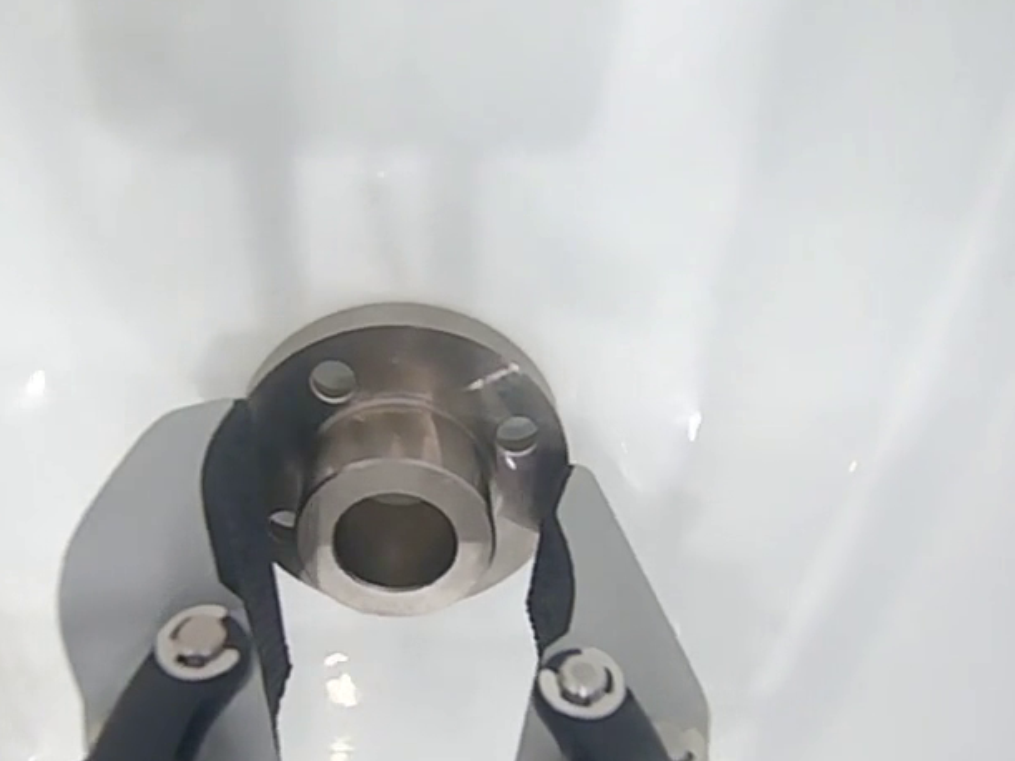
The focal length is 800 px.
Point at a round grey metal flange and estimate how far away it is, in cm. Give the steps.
Location: (412, 437)
Edges: (389, 305), (438, 608)
Apparent span = √((438 - 389)² + (608 - 305)²) = 307 px
Real span ≈ 4.8 cm
Distance = focal length × real span / apparent span = 800 × 4.8 / 307 = 12.5 cm
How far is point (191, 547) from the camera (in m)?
0.102
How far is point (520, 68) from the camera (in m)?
0.099
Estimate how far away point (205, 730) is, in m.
0.082
